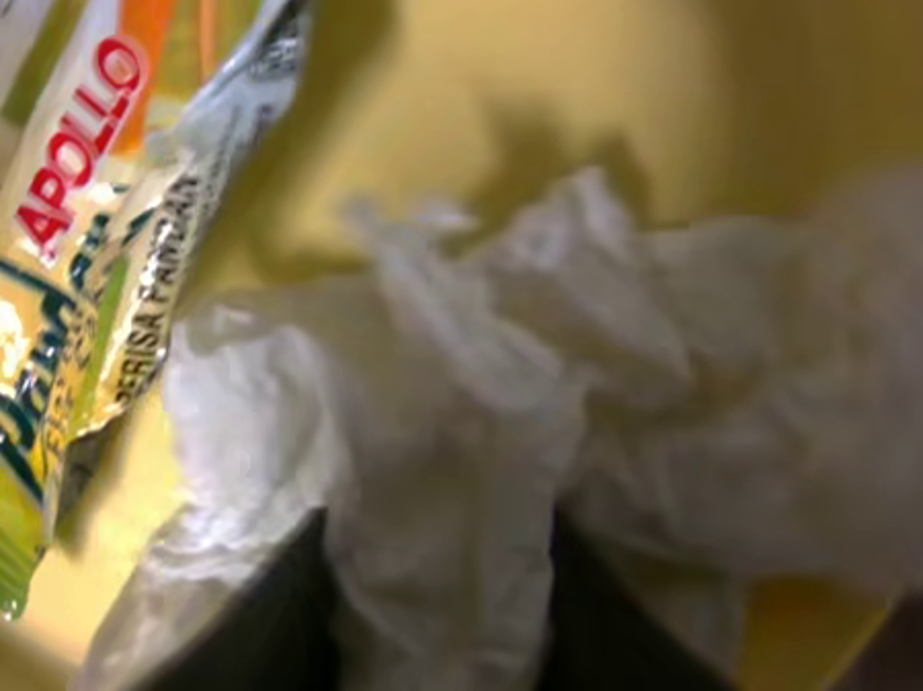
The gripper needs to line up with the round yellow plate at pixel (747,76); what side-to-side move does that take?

right: 1.6 in

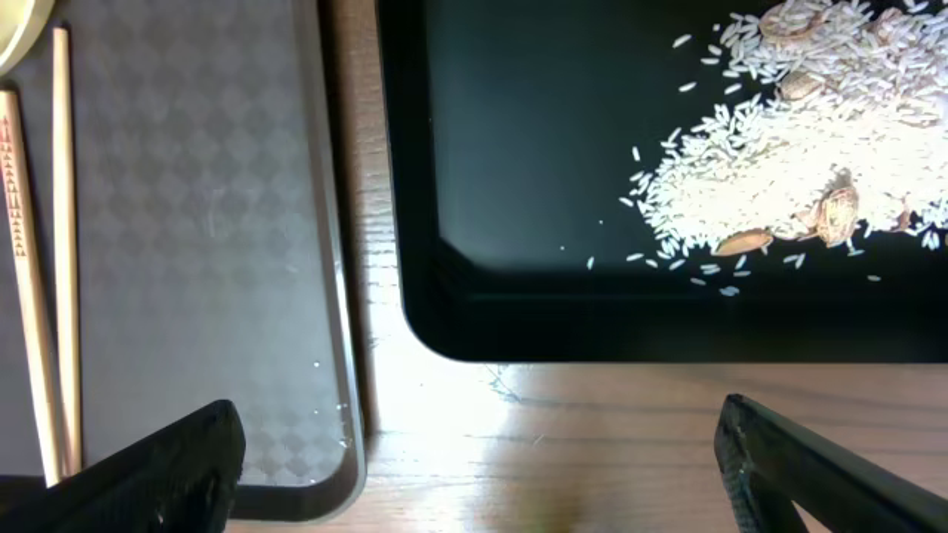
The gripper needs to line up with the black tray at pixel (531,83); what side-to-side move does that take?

right: 0.9 in

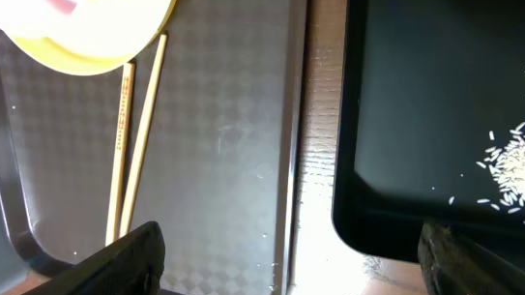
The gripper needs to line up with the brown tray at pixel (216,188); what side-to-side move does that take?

left: 2.3 in

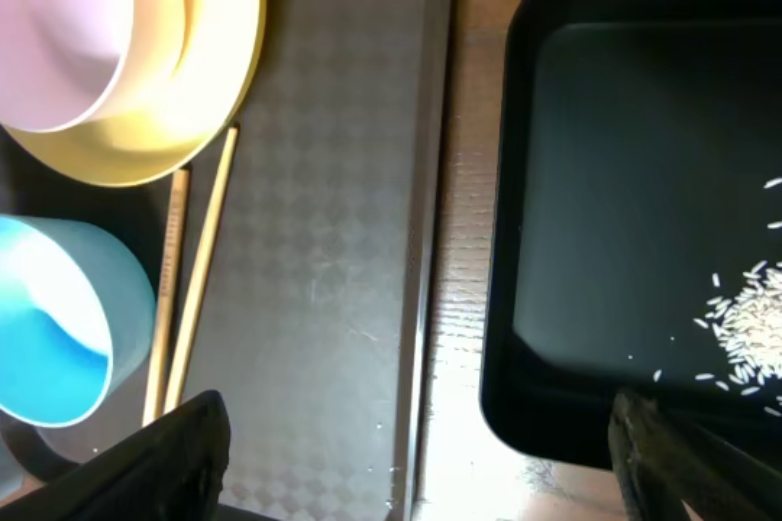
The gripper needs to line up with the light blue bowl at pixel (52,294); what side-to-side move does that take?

left: 9.0 in

